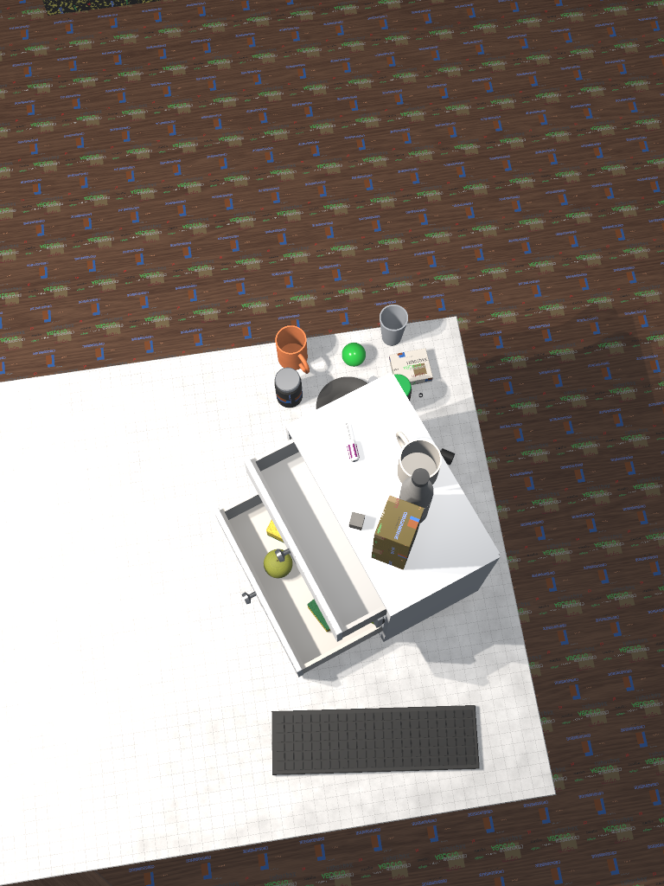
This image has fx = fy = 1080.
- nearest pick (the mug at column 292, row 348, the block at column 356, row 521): The block
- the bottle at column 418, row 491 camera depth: 1.9 meters
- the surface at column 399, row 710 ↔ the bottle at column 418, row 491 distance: 0.6 meters
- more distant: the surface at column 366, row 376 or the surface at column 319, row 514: The surface at column 366, row 376
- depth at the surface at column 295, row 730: 2.3 meters
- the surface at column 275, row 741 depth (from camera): 2.3 meters
